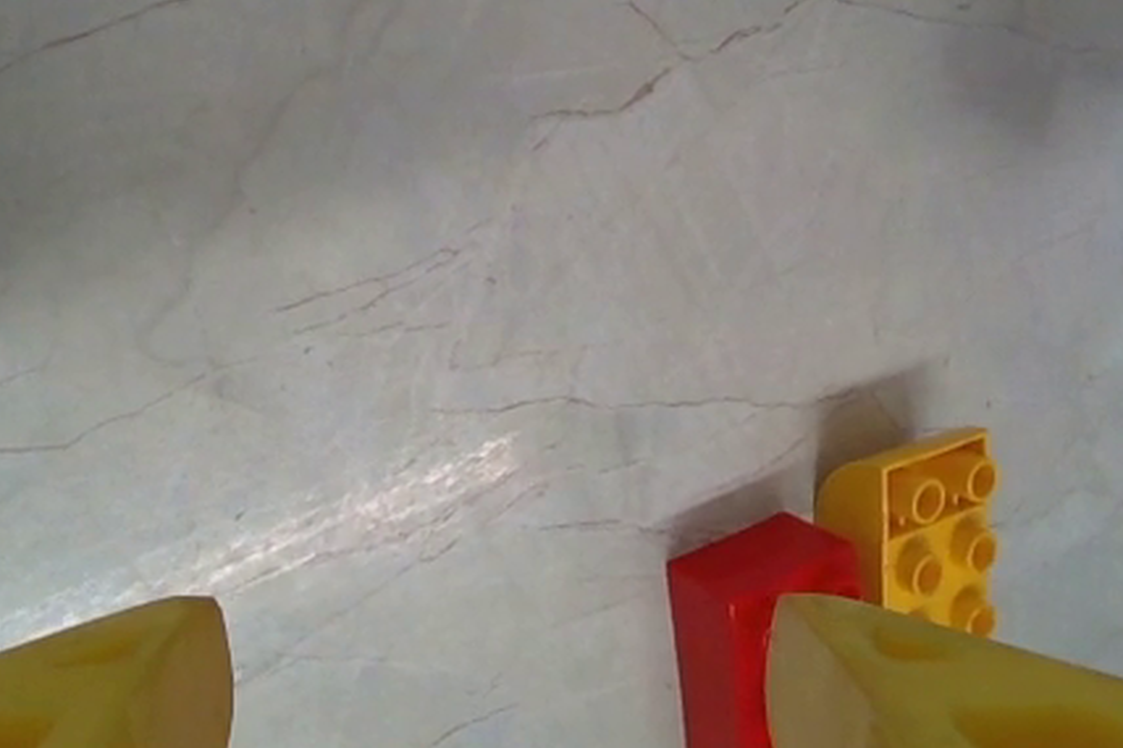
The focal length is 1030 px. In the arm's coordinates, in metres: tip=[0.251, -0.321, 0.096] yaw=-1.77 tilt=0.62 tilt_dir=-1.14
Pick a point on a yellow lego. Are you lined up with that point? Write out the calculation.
Yellow lego: pixel (909, 507)
Spot straight below the gripper: (247, 447)
Gap right in the image ≈ 0.122 m
Gap up in the image ≈ -0.024 m
Image right, in the arm's axes = (cos(yaw), sin(yaw)) = (cos(-1.77), sin(-1.77)) = (-0.198, -0.980)
Image up, in the arm's axes = (-sin(yaw), cos(yaw)) = (0.980, -0.198)
Move = gap right · image right + gap up · image up = 0.122 · (-0.198, -0.980) + (-0.024) · (0.980, -0.198) = (-0.048, -0.115) m
Goal = tip + move = (0.251, -0.321) + (-0.048, -0.115) = (0.203, -0.436) m
Length of the move = √((-0.048)² + (-0.115)²) = 0.125 m
Lined up (within 0.02 m)? 0.125 ≥ 0.02, so no
